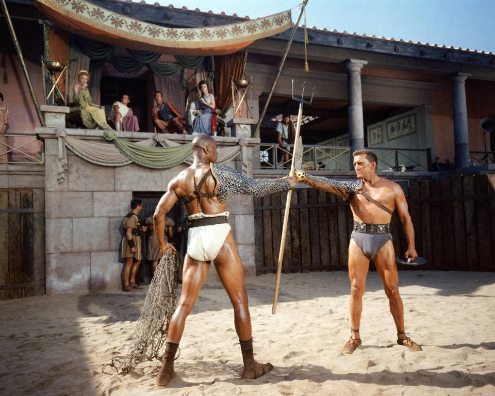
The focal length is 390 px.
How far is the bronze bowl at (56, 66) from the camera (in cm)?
737.5
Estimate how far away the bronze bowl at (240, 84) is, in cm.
901.6
